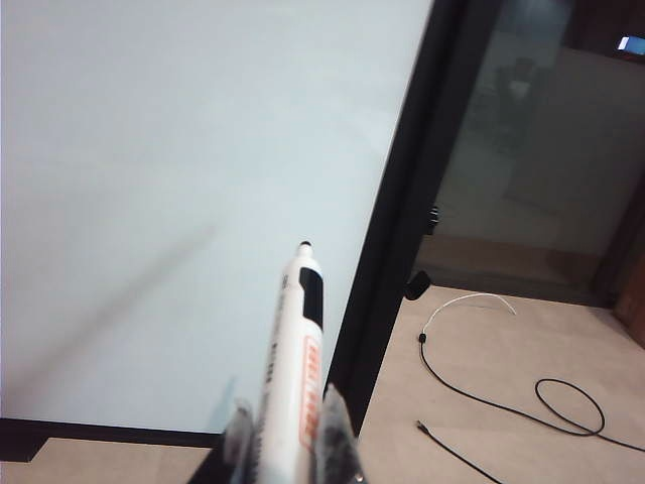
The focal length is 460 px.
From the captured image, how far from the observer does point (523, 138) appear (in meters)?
2.027

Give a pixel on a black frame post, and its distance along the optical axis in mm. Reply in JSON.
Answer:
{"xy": [403, 231], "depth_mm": 310}

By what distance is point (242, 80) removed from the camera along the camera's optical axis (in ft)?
0.887

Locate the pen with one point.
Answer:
[295,332]

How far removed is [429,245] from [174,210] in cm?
199.6

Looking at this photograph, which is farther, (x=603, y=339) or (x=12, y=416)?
(x=603, y=339)

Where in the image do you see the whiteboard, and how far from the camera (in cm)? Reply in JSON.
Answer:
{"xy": [181, 182], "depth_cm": 29.2}

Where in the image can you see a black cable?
(501, 406)

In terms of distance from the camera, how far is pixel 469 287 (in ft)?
7.648

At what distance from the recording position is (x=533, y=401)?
5.264ft

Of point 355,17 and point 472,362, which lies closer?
point 355,17

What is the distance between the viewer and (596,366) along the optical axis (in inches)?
75.49

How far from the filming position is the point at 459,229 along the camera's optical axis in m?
2.187

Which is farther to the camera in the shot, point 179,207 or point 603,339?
point 603,339

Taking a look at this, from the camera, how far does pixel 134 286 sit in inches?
12.62

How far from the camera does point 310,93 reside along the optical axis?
0.277 meters

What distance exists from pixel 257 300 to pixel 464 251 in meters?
2.042

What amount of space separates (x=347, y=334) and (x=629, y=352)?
225.1 centimetres

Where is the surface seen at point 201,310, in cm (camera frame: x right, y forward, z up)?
(-9.2, 33.3, -5.0)

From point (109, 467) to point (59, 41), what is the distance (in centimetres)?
107.9

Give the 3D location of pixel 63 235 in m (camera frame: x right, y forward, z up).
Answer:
(-0.173, 0.301, 0.003)
